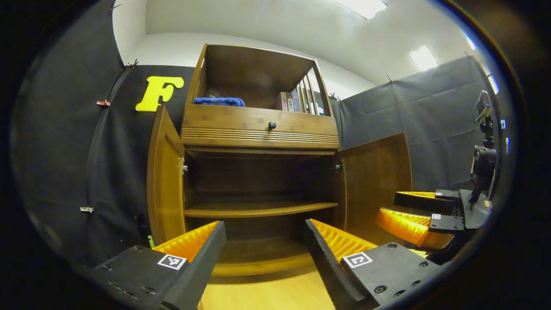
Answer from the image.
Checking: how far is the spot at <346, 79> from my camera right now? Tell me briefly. Roughly 2.110 metres from the viewpoint.
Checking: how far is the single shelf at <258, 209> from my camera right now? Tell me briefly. Roughly 0.529 metres from the viewpoint.
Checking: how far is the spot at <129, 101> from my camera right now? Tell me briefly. Roughly 0.670 metres from the viewpoint.
